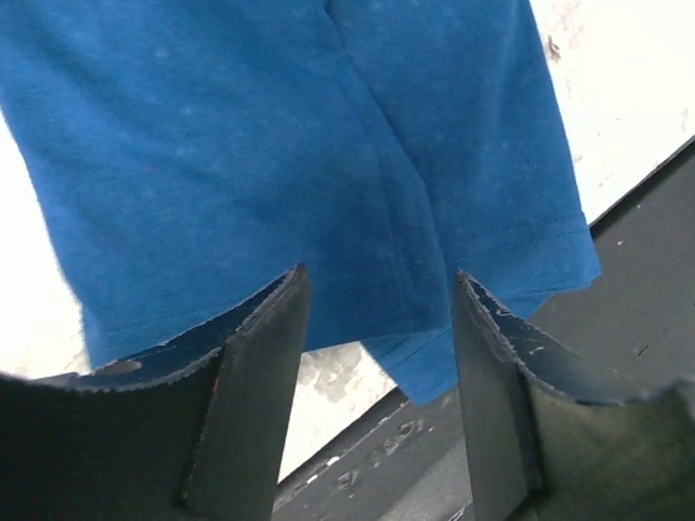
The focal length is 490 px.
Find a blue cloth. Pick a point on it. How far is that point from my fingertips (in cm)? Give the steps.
Where the fingertips would meet: pixel (379, 282), depth ≈ 14.9 cm
Blue cloth: pixel (241, 100), depth ≈ 16.1 cm
Ahead = object depth - fingertip depth = 16.1 - 14.9 = 1.2 cm
Right of the fingertips ≈ -4.6 cm
Down from the fingertips ≈ -5.8 cm
Distance = √(ahead² + right² + down²) = √(1.2² + (-4.6)² + (-5.8)²) = 7.5 cm
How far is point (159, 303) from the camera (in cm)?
16.1
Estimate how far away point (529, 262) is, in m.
0.190
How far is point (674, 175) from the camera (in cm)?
22.3
